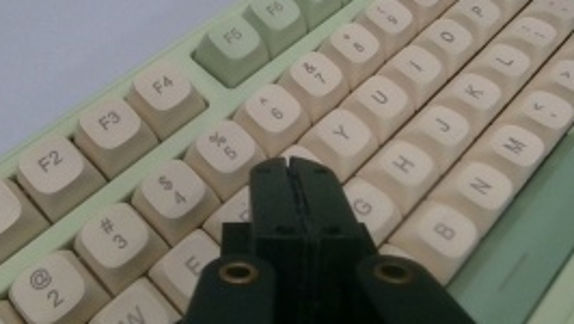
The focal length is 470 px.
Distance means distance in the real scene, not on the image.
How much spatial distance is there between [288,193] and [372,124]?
2.59 inches

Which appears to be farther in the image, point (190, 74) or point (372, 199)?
point (190, 74)

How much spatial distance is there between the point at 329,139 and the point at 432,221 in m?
0.035

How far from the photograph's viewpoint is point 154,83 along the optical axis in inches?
5.28

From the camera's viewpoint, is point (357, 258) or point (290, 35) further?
point (290, 35)

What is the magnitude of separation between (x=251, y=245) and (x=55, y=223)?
0.068 m

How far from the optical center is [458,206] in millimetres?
131

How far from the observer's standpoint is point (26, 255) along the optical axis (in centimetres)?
11.2

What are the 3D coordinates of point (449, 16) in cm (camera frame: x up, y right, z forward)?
(5.1, 5.6, 17.2)

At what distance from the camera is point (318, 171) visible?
0.093 metres

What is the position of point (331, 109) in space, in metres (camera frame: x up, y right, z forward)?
(0.016, 0.013, 0.147)

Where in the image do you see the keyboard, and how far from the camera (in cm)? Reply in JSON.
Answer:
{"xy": [447, 128], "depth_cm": 14.4}

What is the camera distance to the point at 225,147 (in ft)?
0.422

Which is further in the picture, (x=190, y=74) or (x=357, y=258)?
(x=190, y=74)

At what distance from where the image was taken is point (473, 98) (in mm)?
152

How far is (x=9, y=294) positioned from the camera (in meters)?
0.103

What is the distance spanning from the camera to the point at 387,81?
5.94 inches

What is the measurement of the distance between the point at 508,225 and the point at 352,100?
55 millimetres
